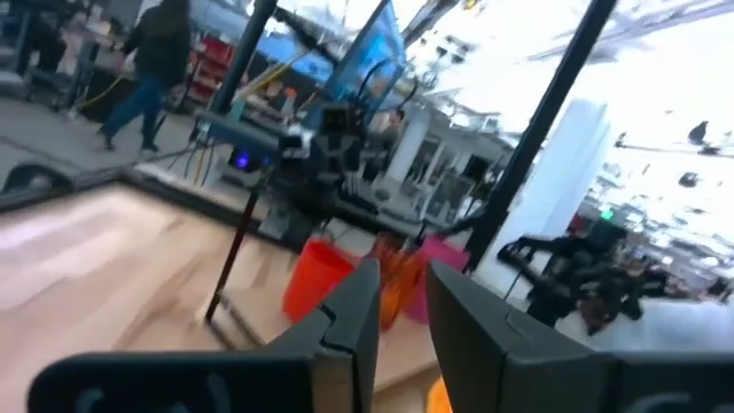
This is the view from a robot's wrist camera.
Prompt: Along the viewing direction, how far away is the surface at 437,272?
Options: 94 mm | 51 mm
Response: 94 mm

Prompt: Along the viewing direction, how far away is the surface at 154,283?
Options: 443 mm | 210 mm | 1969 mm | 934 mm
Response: 443 mm

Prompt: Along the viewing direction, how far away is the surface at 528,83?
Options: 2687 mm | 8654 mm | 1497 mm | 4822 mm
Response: 4822 mm

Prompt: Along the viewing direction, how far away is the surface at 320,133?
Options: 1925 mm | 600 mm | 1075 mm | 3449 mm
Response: 600 mm

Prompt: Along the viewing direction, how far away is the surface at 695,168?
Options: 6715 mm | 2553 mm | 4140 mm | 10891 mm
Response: 4140 mm

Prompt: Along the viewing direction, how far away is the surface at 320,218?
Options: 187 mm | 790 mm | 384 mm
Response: 790 mm

